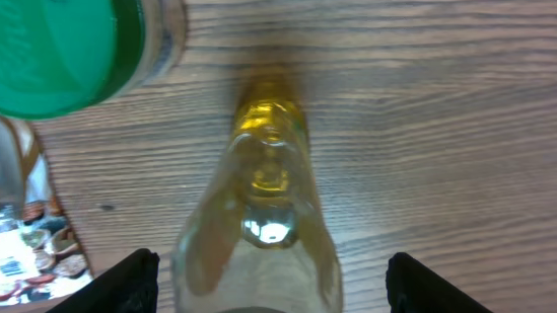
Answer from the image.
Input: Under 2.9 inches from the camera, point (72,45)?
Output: nope
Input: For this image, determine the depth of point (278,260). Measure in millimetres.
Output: Maybe 81 millimetres.
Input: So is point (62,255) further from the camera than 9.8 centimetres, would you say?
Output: yep
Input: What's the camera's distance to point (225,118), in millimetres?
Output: It's 196 millimetres away.
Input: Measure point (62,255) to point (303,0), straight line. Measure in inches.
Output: 8.7 inches
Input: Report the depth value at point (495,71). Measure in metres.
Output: About 0.185 metres.
